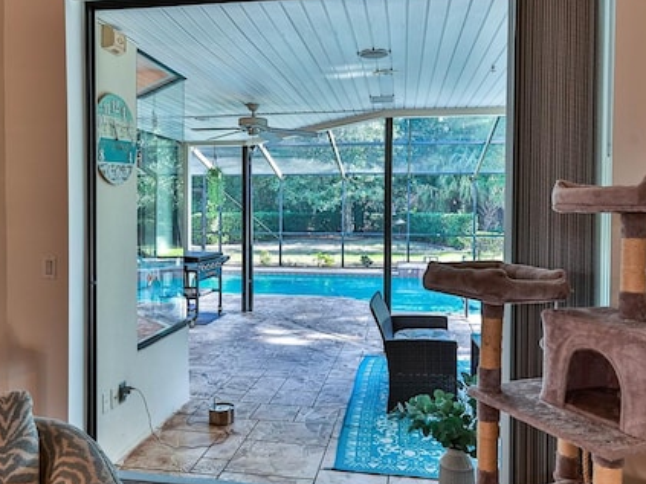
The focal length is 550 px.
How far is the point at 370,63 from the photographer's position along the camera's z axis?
4090 mm

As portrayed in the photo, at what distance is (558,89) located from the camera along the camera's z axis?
2087 millimetres

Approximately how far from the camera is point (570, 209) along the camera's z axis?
63.8 inches

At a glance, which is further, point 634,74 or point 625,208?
point 634,74

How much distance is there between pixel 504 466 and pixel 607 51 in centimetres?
163

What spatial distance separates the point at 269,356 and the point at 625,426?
406 cm

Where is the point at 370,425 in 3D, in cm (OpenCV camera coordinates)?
(30, 118, 357)

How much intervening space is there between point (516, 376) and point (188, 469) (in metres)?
1.72

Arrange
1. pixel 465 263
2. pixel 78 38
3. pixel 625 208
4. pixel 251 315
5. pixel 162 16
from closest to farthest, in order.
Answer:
pixel 625 208 < pixel 465 263 < pixel 78 38 < pixel 162 16 < pixel 251 315

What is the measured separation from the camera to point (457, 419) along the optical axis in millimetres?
2560

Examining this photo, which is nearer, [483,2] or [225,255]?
[483,2]

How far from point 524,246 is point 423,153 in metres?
5.78

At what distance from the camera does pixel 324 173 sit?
368 inches

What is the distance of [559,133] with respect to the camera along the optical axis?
2084mm

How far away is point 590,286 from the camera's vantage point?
2067 mm

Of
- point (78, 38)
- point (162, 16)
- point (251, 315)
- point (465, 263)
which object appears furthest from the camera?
point (251, 315)

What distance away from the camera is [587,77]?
2068 millimetres

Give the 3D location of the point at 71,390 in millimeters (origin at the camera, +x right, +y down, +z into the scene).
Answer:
(-1156, 679, 2465)

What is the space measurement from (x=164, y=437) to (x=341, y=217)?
6.79 metres

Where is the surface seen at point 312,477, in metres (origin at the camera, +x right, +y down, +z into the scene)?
(-0.06, 1.19, 2.79)

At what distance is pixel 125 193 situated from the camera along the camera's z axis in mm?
3022

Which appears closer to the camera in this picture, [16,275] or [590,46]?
[590,46]

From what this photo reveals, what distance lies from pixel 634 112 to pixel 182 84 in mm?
3484
